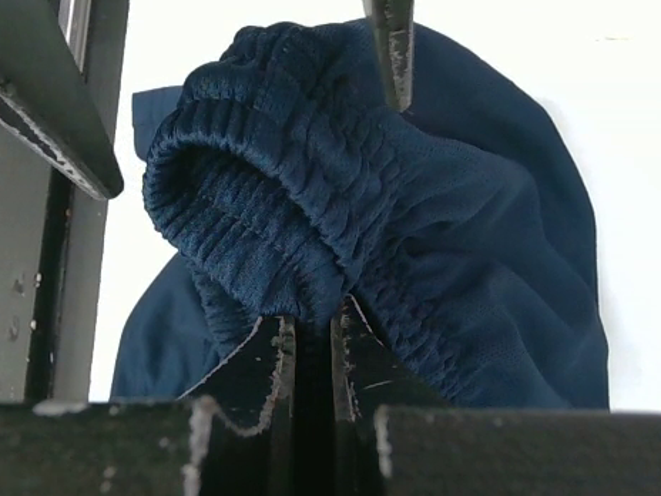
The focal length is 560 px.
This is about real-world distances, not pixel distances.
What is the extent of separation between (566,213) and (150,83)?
0.269 metres

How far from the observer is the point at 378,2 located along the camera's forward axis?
113mm

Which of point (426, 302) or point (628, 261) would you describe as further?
point (628, 261)

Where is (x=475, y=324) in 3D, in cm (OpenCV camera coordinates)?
(4.8, 2.5, 18.5)

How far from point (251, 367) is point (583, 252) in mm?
261

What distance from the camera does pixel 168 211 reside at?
128mm

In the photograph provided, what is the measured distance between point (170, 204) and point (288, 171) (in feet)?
0.096

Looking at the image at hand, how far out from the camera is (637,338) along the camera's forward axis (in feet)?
1.040

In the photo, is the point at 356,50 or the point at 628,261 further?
the point at 628,261

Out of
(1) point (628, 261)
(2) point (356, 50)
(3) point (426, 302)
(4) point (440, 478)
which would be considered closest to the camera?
(4) point (440, 478)

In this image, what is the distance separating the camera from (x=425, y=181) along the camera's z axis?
0.170 m

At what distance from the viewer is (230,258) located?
125mm

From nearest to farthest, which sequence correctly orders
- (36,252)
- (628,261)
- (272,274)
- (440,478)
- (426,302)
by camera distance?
(440,478) < (272,274) < (426,302) < (628,261) < (36,252)

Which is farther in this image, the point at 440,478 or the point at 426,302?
the point at 426,302

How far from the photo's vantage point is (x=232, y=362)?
3.77 inches

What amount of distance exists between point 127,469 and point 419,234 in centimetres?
15.2

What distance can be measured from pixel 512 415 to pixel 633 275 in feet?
1.081

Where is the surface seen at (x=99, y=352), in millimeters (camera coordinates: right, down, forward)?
(-144, 65, 344)

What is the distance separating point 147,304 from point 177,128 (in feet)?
0.773

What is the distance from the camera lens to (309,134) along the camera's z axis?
5.13 inches

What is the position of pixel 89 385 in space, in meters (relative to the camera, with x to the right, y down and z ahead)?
(-0.150, 0.085, 0.343)

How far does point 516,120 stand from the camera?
0.908 ft

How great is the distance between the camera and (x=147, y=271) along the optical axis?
0.347 metres
